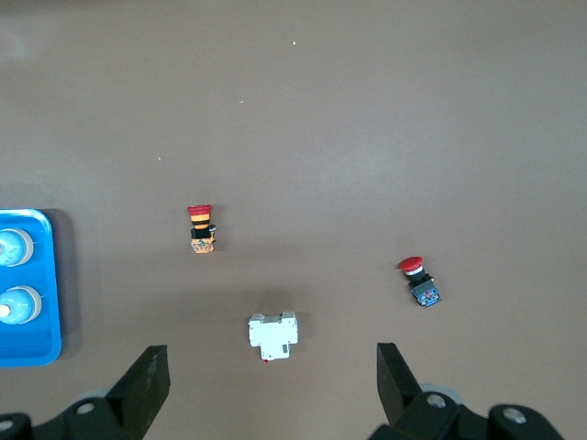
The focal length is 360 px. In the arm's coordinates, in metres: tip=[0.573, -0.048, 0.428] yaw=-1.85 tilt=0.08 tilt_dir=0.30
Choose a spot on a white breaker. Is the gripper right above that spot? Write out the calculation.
White breaker: at (271, 334)
Going straight down, the gripper lands at: (299, 245)
Error right in the image ≈ -0.045 m
Error up in the image ≈ -0.140 m
Image right, in the arm's axes = (cos(yaw), sin(yaw)) = (cos(-1.85), sin(-1.85)) = (-0.276, -0.961)
Image up, in the arm's axes = (-sin(yaw), cos(yaw)) = (0.961, -0.276)
Move = error right · image right + error up · image up = -0.045 · (-0.276, -0.961) + (-0.140) · (0.961, -0.276) = (-0.122, 0.082) m
New position = tip + move = (0.573, -0.048) + (-0.122, 0.082) = (0.451, 0.034) m
Length of the move = √((-0.122)² + 0.082²) = 0.147 m
Lined up (within 0.02 m)? 0.147 ≥ 0.02, so no
